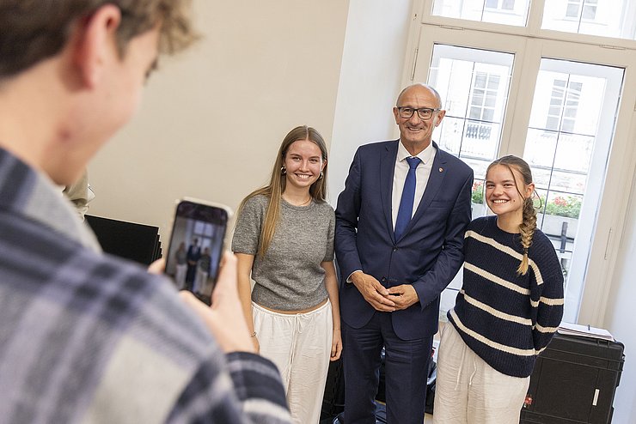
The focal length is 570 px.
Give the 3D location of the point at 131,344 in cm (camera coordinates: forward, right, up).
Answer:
(41, -13, -9)

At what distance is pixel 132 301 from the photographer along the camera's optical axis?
0.42 m

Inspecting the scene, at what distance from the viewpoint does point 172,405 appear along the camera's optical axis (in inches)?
16.3

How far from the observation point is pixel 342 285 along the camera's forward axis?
2.61 m

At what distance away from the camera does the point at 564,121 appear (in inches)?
139

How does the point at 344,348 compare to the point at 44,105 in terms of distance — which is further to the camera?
the point at 344,348

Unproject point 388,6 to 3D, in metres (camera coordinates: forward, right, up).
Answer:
(3.38, 0.42, 1.22)

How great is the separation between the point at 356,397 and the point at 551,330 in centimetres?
94

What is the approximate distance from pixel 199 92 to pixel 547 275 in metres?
1.98

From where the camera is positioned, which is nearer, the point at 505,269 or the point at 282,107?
the point at 505,269

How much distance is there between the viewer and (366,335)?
257 centimetres

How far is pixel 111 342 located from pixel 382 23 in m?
3.24

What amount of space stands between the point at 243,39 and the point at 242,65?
0.13 meters

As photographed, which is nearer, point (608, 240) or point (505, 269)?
point (505, 269)

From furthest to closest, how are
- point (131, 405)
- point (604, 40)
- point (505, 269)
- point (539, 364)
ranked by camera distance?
point (604, 40) → point (539, 364) → point (505, 269) → point (131, 405)

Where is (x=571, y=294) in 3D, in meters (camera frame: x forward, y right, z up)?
(3.63, 1.62, -0.53)

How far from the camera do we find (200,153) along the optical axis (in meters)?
3.13

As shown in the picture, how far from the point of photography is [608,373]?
2.84 m

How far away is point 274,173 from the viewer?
2.39 m

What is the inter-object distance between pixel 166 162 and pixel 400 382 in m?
1.71

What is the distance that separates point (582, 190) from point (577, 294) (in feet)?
2.17

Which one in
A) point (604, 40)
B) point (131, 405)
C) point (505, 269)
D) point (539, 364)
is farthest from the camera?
point (604, 40)

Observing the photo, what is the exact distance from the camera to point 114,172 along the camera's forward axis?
10.5 feet
